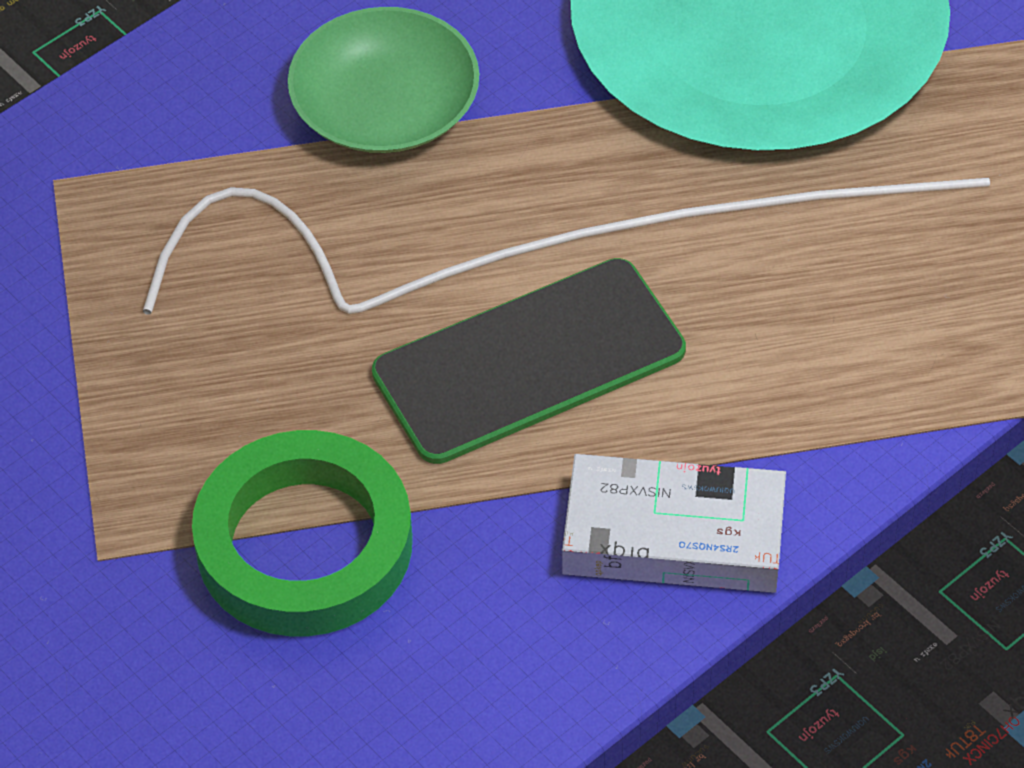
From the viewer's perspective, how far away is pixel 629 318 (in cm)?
172.1

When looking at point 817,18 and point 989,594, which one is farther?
point 989,594

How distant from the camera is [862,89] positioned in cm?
181.3

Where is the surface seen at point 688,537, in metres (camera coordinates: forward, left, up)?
(1.617, -0.091, -0.079)

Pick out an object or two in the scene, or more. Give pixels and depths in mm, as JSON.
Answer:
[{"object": "phone", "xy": [527, 360], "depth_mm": 1705}, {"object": "box", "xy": [674, 523], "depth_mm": 1622}]

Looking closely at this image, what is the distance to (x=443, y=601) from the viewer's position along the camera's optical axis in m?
1.63

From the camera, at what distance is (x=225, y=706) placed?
1.59m

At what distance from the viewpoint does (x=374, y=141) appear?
180.3cm

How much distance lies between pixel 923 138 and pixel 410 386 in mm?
341

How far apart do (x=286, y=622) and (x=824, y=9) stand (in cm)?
52.2

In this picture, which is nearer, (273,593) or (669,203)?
(273,593)

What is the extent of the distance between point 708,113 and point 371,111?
7.64 inches

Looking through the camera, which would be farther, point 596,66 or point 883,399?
point 596,66

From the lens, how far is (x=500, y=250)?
1756 mm

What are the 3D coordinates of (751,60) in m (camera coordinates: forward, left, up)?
(1.836, -0.140, 0.188)

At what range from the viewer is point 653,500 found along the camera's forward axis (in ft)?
5.35

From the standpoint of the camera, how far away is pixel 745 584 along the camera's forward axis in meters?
1.62

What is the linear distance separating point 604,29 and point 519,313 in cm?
21.0
